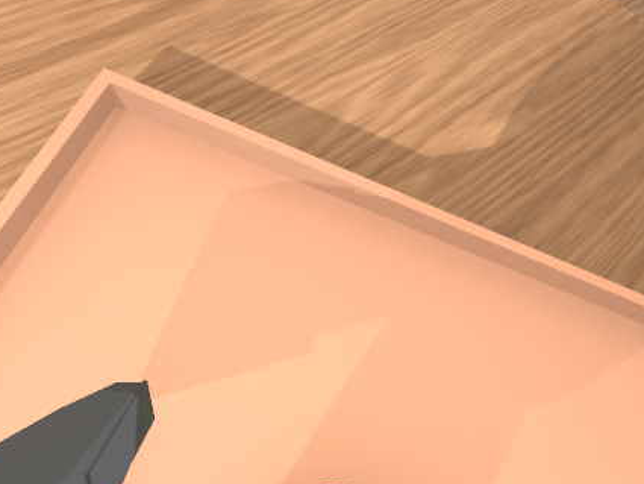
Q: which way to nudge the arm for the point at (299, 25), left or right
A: Going by the photo, left.
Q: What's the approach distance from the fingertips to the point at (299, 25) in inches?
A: I'd say 4.1 in.
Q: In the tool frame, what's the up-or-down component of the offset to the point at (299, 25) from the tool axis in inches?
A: That's 2.6 in up, gripper frame.
